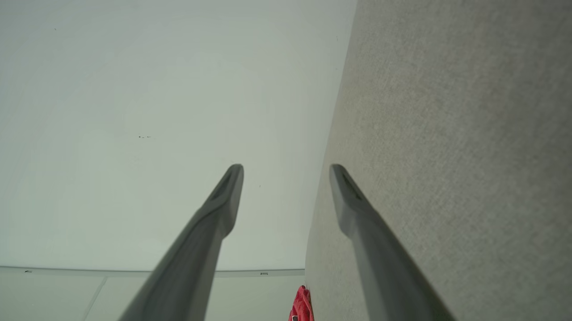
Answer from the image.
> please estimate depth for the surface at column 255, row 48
I'd say 51.9 cm.
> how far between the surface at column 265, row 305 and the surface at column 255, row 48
I get 107.8 cm.
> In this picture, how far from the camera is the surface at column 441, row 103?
Its depth is about 15.2 cm.
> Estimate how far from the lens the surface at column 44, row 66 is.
Approximately 51.1 cm.
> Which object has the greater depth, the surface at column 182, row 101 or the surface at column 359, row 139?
The surface at column 182, row 101 is further.
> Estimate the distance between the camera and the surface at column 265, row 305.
That's 101.1 cm.
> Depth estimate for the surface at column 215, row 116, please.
I'd estimate 61.8 cm.
